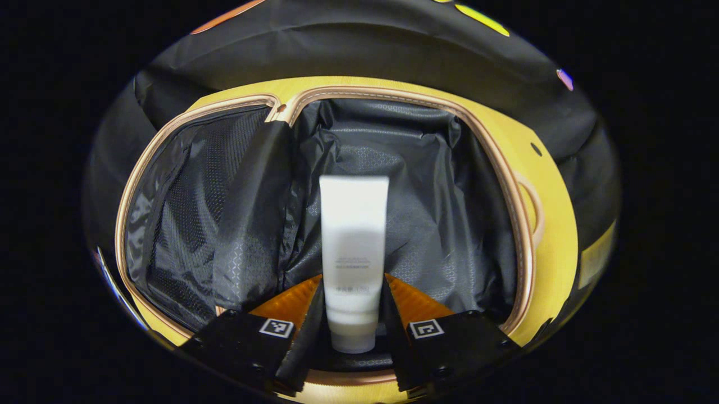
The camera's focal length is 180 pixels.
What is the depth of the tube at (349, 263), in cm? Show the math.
True size ~ 4.2 cm
Opposite edges: (322, 263), (383, 265)
Size in pixels = sqrt((383 - 322)**2 + (265 - 263)**2) = 61 px
Depth = focal length * true size / size in pixels = 180 * 4.2 / 61 = 12.4 cm
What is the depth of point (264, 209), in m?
0.11
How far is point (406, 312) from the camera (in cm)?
8.1
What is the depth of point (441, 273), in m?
0.15
